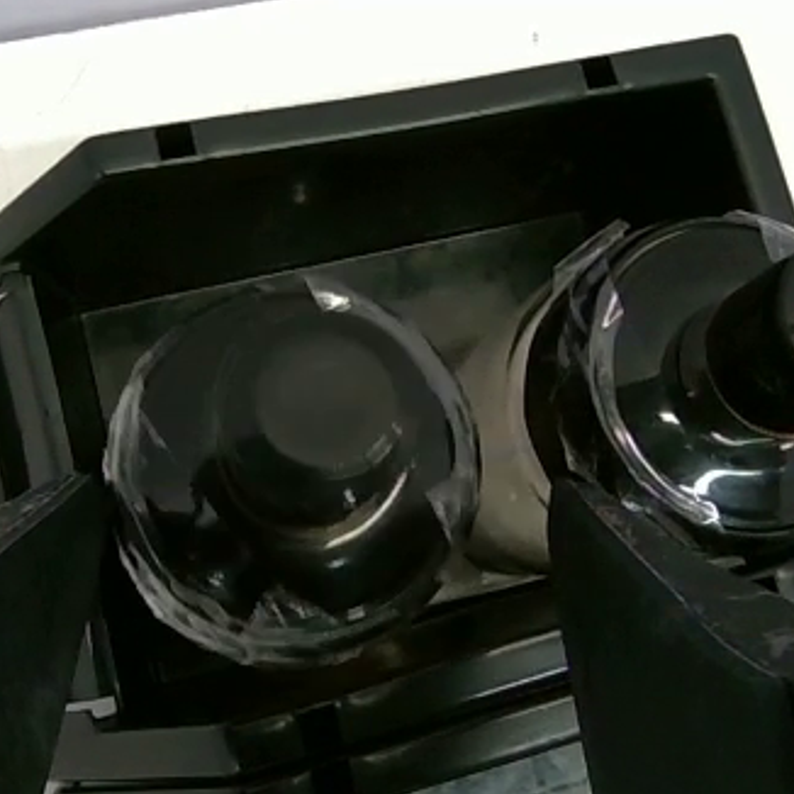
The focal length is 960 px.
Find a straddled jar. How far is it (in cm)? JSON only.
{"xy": [293, 446], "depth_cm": 13.0}
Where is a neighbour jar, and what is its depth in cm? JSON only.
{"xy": [763, 373], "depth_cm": 12.9}
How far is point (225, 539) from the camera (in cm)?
13.5
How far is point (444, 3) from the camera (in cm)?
28.7
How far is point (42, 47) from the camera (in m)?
0.267
